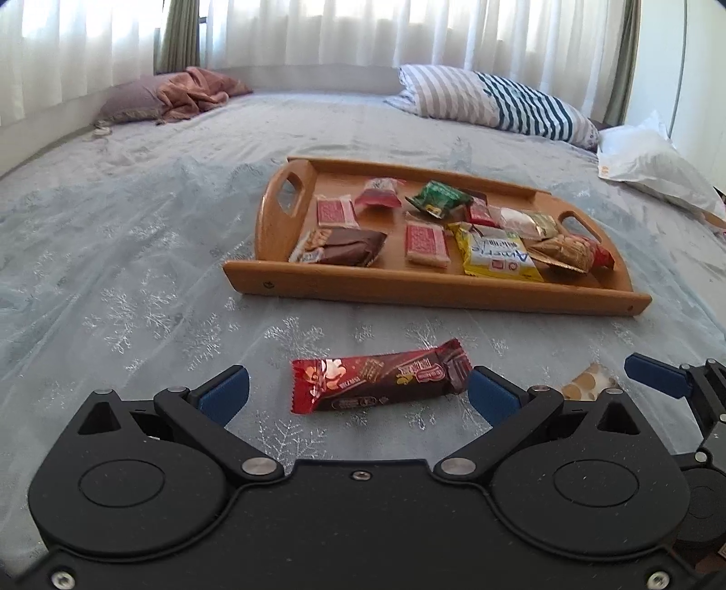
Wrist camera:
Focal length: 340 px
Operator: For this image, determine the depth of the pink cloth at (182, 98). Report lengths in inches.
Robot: 33.2 in
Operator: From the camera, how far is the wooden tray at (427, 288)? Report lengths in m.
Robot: 0.228 m
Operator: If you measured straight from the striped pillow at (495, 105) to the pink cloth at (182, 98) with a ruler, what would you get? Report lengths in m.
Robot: 1.091 m
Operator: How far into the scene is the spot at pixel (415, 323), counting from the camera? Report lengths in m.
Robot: 0.225 m
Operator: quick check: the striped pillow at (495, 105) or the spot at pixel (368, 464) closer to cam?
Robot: the spot at pixel (368, 464)
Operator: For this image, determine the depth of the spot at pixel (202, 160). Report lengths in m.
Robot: 0.475 m
